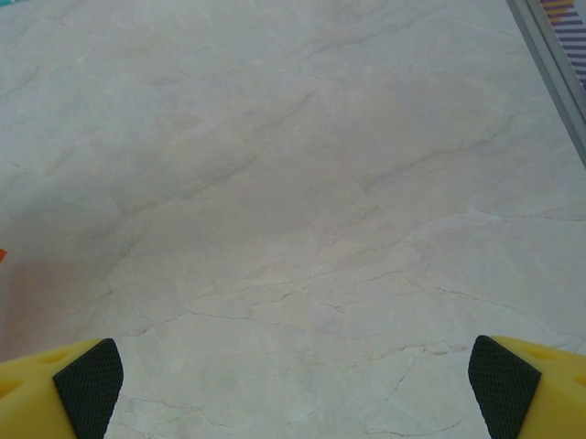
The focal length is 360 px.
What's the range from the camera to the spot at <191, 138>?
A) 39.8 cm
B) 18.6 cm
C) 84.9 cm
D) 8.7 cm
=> A)
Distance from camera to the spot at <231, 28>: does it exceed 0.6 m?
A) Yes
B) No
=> B)
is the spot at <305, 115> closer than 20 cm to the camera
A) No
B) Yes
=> A)
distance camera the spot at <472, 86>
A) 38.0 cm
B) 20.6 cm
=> A)
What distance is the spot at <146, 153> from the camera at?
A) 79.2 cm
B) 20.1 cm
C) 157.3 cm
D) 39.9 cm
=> D)
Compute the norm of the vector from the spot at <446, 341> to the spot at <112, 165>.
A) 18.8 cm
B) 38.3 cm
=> B)
